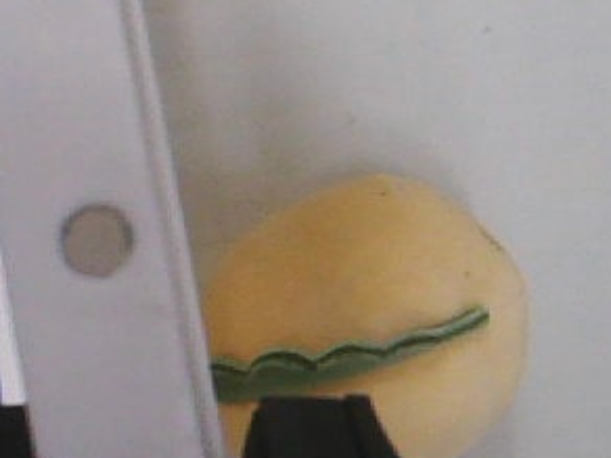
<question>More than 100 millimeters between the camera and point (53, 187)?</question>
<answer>No</answer>
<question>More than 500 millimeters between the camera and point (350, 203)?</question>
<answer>No</answer>
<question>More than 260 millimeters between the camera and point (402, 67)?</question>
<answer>Yes</answer>
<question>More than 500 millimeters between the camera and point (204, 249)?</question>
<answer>No</answer>
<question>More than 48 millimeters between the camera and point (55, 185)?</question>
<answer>Yes</answer>
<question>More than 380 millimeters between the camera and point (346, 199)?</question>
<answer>No</answer>
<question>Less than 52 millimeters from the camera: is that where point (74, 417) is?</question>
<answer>No</answer>
